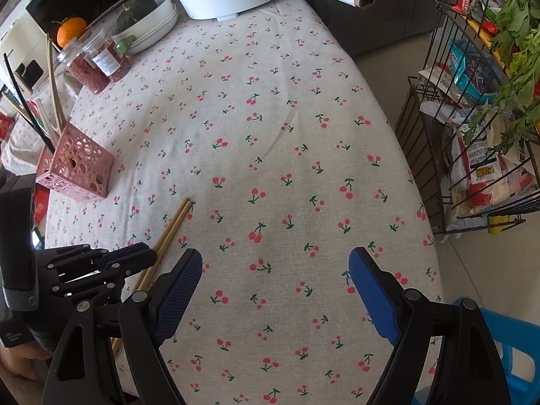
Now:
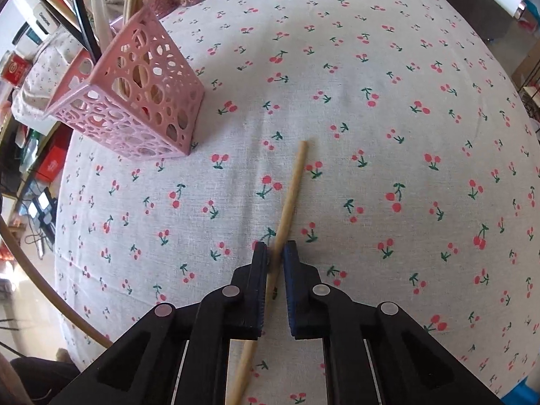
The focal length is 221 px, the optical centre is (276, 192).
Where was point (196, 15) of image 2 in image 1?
[117, 92]
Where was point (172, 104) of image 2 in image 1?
[92, 172]
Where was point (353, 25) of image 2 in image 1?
[199, 85]
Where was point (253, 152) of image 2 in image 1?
[129, 194]
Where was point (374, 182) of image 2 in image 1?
[178, 202]
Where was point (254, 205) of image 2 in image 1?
[128, 222]
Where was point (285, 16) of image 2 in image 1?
[161, 89]
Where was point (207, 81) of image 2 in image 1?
[115, 150]
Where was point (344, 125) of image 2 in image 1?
[169, 170]
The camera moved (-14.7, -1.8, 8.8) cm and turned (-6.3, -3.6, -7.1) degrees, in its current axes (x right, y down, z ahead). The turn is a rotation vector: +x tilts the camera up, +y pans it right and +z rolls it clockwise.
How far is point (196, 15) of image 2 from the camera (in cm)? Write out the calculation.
In image 1: (117, 92)
Lens distortion: too large to triangulate
Depth ≈ 21.3 cm
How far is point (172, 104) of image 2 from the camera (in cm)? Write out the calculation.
In image 1: (92, 172)
Lens distortion: too large to triangulate
Depth ≈ 13.1 cm
